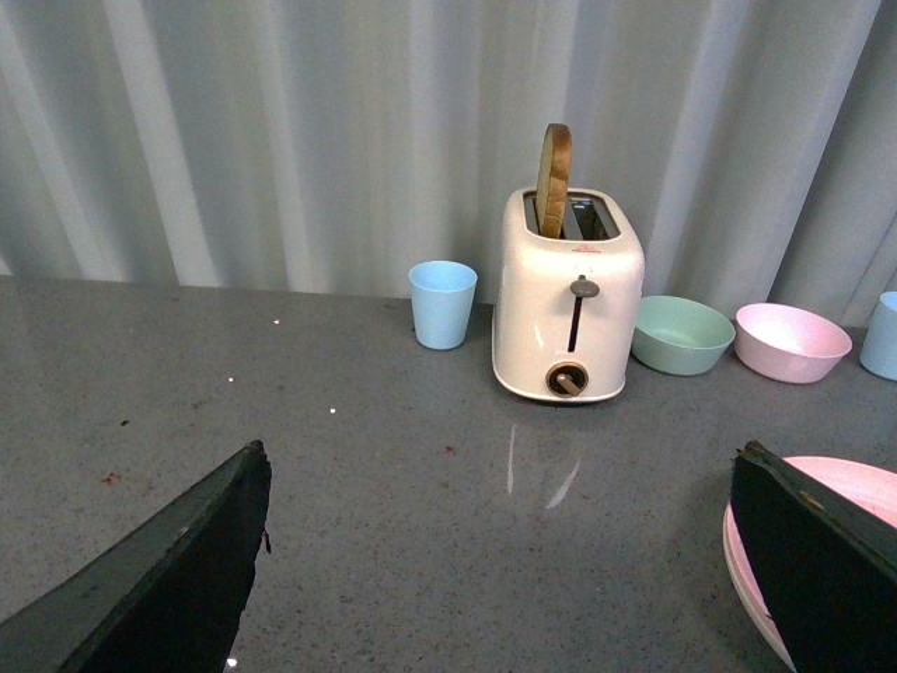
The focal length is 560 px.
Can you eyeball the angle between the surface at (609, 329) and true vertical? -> About 0°
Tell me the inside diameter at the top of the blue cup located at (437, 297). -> About 6.9 centimetres
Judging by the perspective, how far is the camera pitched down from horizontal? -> About 30°
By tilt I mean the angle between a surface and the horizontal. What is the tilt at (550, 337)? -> About 89°
